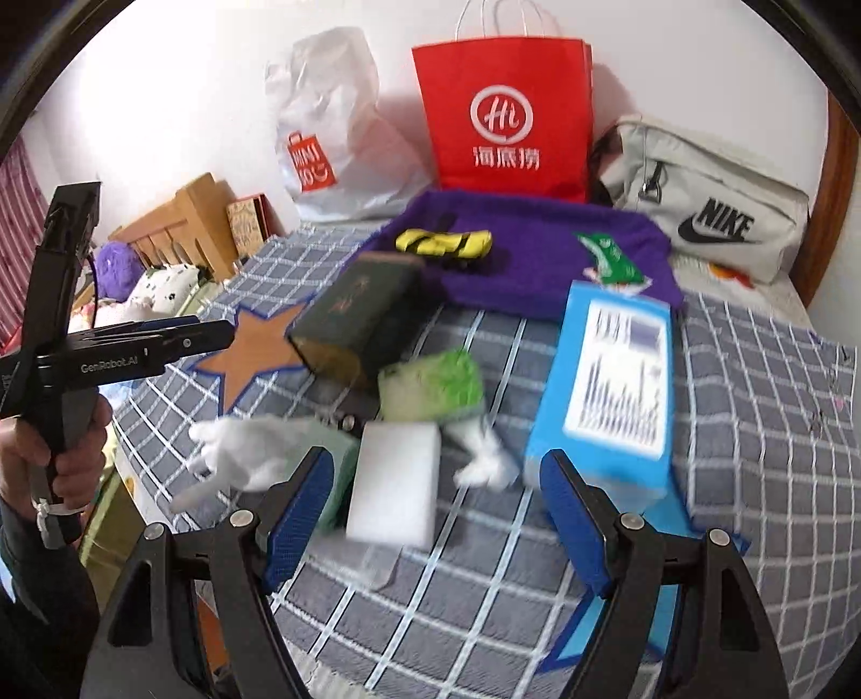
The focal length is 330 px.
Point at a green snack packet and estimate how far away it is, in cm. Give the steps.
Location: (437, 386)
Opposite edges: (379, 395), (482, 381)
Apparent size = √((482 − 379)² + (395 − 381)²) = 104 px
Actual size ≈ 7.7 cm
Depth = focal length × actual size ÷ apparent size = 330 × 7.7 ÷ 104 = 24.4 cm
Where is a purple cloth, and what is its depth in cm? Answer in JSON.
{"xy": [533, 263], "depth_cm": 36.0}
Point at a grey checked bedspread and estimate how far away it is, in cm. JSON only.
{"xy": [467, 617], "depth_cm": 16.2}
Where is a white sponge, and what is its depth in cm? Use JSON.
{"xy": [393, 506], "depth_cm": 18.2}
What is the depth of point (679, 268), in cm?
33.6
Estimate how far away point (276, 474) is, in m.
0.237
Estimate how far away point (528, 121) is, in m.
0.331
